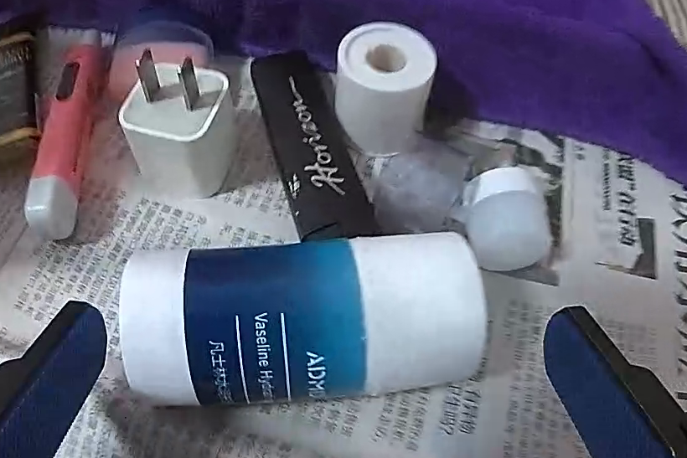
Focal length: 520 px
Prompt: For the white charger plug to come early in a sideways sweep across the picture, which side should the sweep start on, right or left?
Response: Left

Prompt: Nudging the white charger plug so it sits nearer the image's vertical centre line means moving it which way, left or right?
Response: Right

